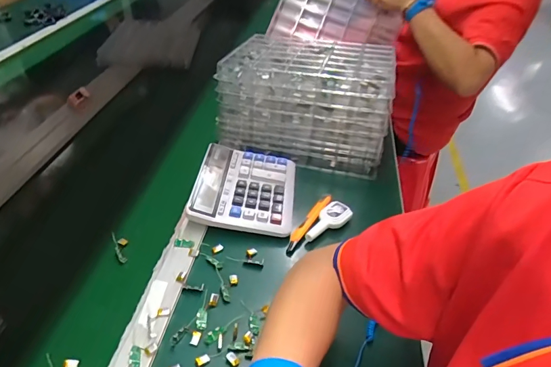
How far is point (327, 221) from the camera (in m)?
0.591
